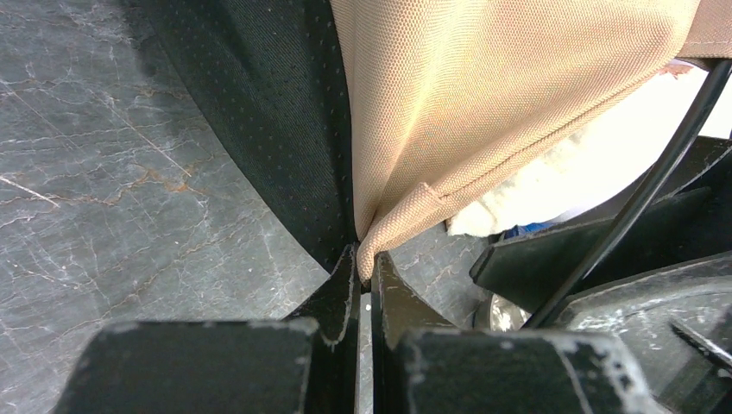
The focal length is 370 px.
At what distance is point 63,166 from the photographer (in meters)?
0.250

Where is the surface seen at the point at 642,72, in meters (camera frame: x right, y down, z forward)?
(0.089, -0.044, 0.121)

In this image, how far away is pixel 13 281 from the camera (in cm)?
21.8

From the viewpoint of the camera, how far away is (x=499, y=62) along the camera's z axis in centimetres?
12.6

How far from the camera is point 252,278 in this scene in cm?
31.8

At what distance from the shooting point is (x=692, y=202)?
0.138 m

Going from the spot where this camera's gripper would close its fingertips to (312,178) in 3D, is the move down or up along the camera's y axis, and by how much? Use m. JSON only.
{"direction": "up", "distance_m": 0.031}

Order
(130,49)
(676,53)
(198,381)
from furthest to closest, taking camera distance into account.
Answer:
(130,49)
(676,53)
(198,381)

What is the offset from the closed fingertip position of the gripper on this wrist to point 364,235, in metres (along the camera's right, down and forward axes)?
(-0.001, -0.009, -0.018)

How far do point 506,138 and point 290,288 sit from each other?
10.44 inches

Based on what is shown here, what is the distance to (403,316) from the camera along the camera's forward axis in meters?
0.080

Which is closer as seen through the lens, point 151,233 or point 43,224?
point 43,224

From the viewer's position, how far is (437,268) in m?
0.492

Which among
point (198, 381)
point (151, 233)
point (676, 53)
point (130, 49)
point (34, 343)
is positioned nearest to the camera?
point (198, 381)

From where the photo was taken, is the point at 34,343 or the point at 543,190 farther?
the point at 543,190

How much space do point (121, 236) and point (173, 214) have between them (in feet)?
0.129

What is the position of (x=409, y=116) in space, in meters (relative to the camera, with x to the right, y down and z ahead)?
(0.012, -0.031, 0.124)

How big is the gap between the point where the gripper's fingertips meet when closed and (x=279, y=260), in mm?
210

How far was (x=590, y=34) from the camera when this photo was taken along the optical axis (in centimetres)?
12.2

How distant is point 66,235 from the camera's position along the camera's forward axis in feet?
0.790

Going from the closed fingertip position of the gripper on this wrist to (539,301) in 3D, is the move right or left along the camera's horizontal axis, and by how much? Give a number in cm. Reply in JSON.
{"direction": "right", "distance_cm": 6.0}

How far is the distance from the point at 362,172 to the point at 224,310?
221 mm

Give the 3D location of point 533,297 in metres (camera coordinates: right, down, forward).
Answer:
(0.056, 0.031, 0.129)

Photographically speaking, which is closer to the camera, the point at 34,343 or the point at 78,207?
the point at 34,343

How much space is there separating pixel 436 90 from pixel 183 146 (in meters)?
0.256

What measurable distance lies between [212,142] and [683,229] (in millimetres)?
327

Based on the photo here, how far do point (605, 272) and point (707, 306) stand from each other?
0.116 ft
